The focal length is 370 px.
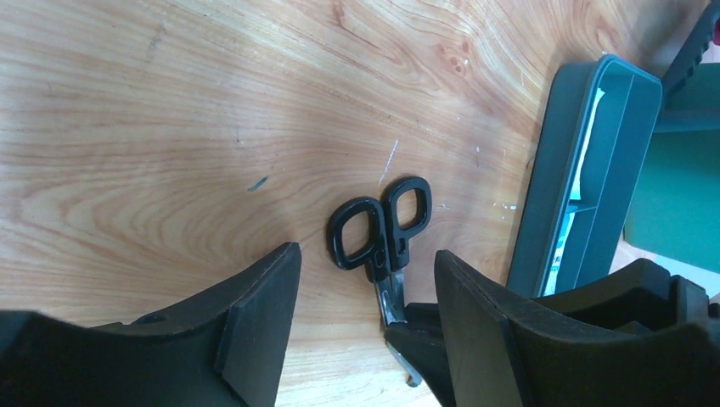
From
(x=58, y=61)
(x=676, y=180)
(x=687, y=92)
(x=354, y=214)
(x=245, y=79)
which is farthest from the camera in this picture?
(x=676, y=180)

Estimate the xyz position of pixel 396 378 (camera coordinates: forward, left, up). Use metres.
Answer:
(0.228, -0.019, -0.107)

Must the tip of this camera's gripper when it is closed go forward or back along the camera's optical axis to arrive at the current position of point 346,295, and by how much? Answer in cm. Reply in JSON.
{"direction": "forward", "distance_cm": 3.1}

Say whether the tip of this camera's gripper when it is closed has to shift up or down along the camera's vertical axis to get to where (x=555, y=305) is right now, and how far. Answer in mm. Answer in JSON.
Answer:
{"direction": "down", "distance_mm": 24}

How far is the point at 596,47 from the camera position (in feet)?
0.91

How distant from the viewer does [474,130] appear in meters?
0.21

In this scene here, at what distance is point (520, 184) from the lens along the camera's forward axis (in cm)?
26.1

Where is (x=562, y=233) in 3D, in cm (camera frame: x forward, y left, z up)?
(30.1, -16.2, -2.2)

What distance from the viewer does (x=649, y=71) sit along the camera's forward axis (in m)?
0.37

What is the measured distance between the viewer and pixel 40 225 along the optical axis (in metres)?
0.10

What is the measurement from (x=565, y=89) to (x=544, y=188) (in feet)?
0.22

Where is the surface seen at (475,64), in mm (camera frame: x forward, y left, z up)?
(194, -58, 76)

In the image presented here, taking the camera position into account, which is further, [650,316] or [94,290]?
[650,316]

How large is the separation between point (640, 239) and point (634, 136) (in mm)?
190

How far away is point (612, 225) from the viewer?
0.35 metres

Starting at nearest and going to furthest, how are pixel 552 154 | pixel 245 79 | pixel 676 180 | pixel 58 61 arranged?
1. pixel 58 61
2. pixel 245 79
3. pixel 552 154
4. pixel 676 180

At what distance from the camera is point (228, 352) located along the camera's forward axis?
75mm

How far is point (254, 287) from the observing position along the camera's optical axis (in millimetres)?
95

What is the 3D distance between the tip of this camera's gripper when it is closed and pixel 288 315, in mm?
39

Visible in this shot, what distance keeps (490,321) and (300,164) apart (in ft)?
0.31

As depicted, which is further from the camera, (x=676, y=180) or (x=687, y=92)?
(x=676, y=180)

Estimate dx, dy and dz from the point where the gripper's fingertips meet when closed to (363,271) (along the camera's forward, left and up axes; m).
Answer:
(0.034, 0.001, -0.014)

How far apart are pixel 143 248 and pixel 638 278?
0.17 meters

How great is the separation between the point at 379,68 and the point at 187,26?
0.08 m

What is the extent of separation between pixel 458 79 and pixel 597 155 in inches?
6.91

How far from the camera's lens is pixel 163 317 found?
72 millimetres

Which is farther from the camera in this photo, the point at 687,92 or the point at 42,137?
the point at 687,92
